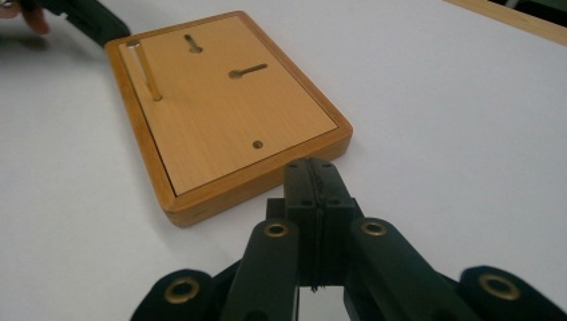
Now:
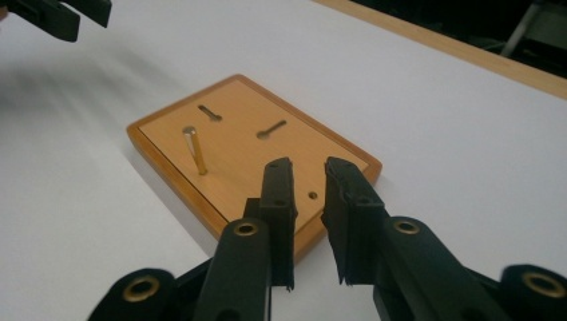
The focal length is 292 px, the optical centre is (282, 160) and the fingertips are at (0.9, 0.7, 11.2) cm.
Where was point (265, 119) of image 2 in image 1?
[246, 60]
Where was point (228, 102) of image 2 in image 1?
[216, 36]
